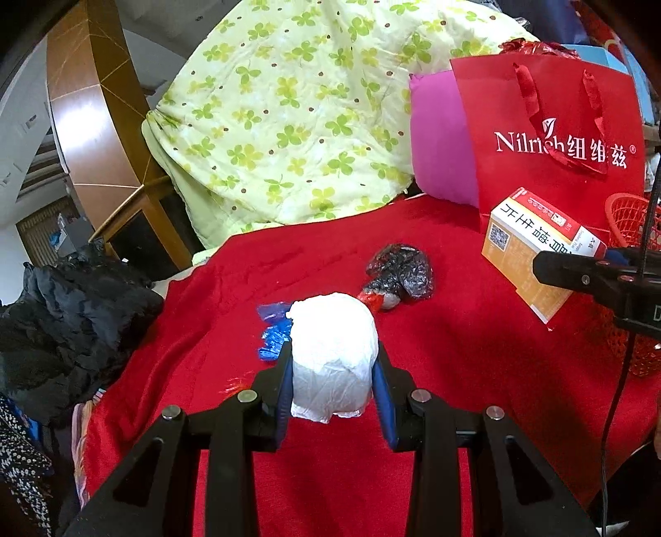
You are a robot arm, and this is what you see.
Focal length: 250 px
[INFO] foreground pick, the green flowered quilt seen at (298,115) vs the red blanket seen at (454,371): The red blanket.
[INFO] the black bag seen at (400,274) ↔ the pink pillow seen at (442,152) distance: 359 mm.
[INFO] the black bag breadth: 98 mm.
[INFO] nearer of the blue wrapper and the white crumpled wad: The white crumpled wad.
[INFO] the black bag or the pink pillow farther away: The pink pillow.
